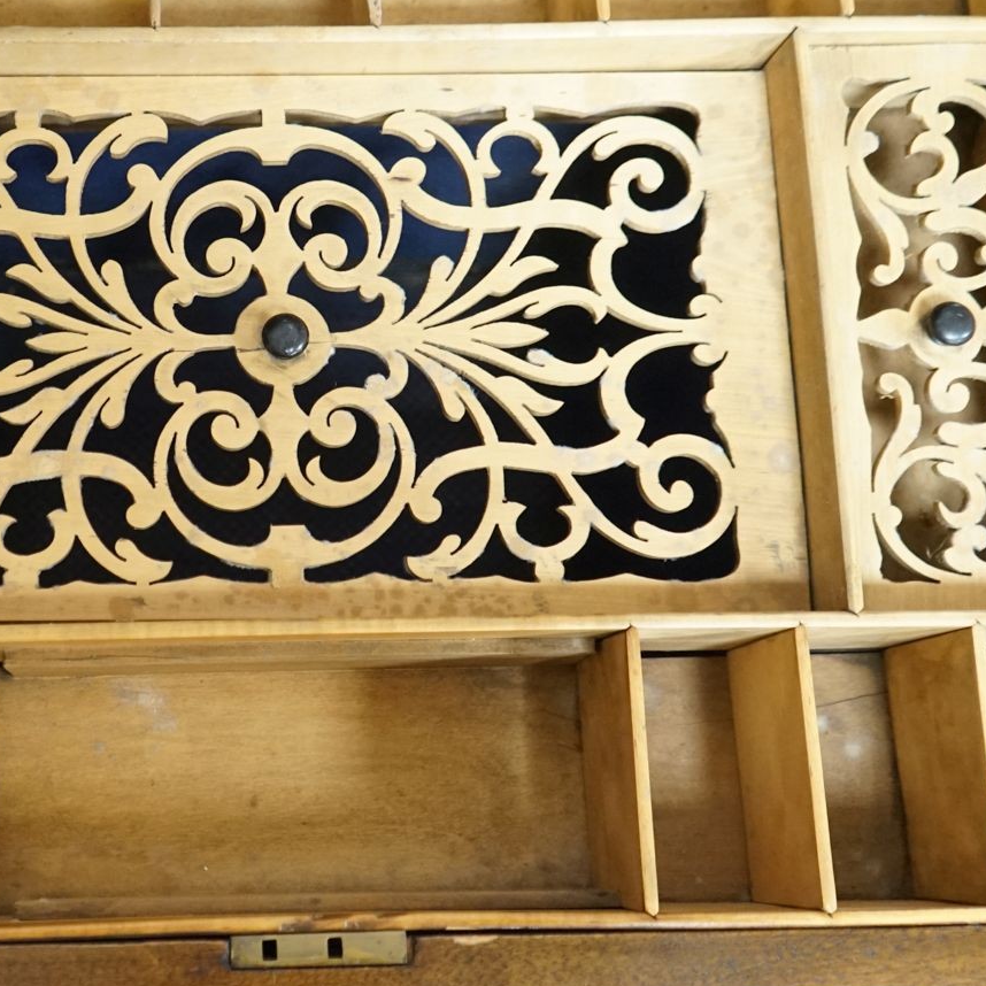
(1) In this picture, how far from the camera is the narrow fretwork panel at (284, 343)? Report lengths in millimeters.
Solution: About 601 mm
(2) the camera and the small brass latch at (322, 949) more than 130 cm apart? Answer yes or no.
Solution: No
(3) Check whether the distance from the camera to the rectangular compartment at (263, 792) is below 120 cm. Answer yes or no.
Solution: Yes
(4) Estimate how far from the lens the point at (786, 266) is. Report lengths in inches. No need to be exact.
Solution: About 24 in
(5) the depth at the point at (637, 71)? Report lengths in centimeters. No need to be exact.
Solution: About 63 cm
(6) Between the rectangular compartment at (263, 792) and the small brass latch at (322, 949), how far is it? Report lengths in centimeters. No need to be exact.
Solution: About 8 cm
